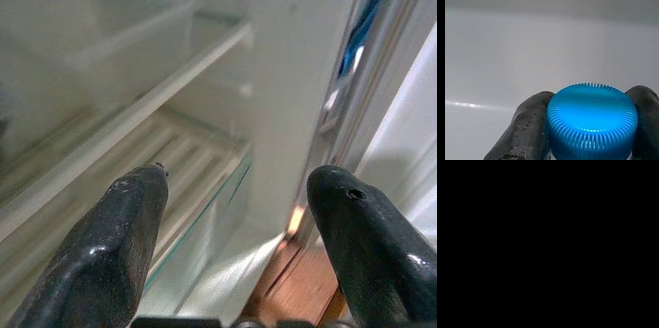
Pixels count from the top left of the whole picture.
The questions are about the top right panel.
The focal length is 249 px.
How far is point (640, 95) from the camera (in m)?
0.085
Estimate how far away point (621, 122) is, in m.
0.073
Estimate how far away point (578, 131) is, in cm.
7.2
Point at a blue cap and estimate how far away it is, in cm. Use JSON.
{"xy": [592, 126], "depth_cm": 7.2}
